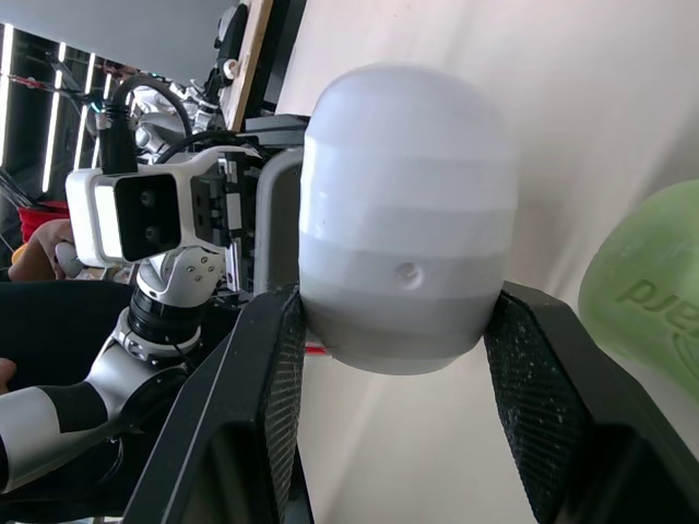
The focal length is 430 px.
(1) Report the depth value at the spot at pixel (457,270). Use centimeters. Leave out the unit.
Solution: 7.8
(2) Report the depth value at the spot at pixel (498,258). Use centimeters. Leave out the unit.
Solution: 8.2
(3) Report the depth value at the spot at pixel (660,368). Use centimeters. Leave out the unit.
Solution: 9.1
